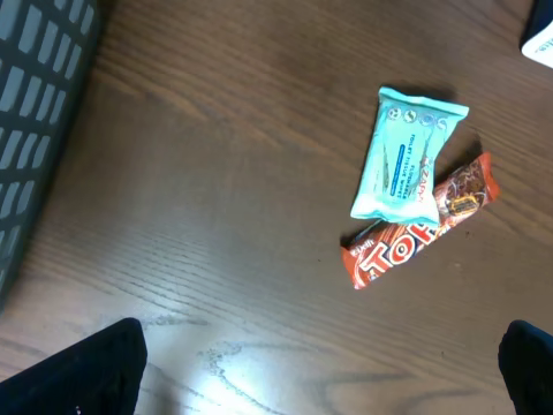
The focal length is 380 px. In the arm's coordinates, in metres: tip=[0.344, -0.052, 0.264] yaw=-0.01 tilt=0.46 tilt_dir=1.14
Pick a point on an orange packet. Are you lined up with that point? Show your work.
Orange packet: pixel (391, 242)
Where the gripper would land: (263, 232)
Offset right in the picture ≈ 0.120 m
Offset up in the picture ≈ -0.009 m
Picture right, in the arm's axes = (cos(yaw), sin(yaw)) = (cos(-0.01), sin(-0.01)) = (1.000, -0.010)
Picture up, in the arm's axes = (-sin(yaw), cos(yaw)) = (0.010, 1.000)
Move = offset right · picture right + offset up · picture up = 0.120 · (1.000, -0.010) + (-0.009) · (0.010, 1.000) = (0.120, -0.010) m
Target = tip + move = (0.344, -0.052) + (0.120, -0.010) = (0.464, -0.062) m
Length of the move = √(0.120² + (-0.010)²) = 0.120 m
Lined up (within 0.02 m)? 0.120 ≥ 0.02, so no
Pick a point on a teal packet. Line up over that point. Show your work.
Teal packet: pixel (418, 120)
Where the gripper would land: (263, 232)
Offset right in the picture ≈ 0.139 m
Offset up in the picture ≈ 0.106 m
Picture right, in the arm's axes = (cos(yaw), sin(yaw)) = (cos(-0.01), sin(-0.01)) = (1.000, -0.010)
Picture up, in the arm's axes = (-sin(yaw), cos(yaw)) = (0.010, 1.000)
Move = offset right · picture right + offset up · picture up = 0.139 · (1.000, -0.010) + 0.106 · (0.010, 1.000) = (0.140, 0.105) m
Target = tip + move = (0.344, -0.052) + (0.140, 0.105) = (0.484, 0.053) m
Length of the move = √(0.140² + 0.105²) = 0.175 m
Lined up to begin with (within 0.02 m)? 0.175 ≥ 0.02, so no
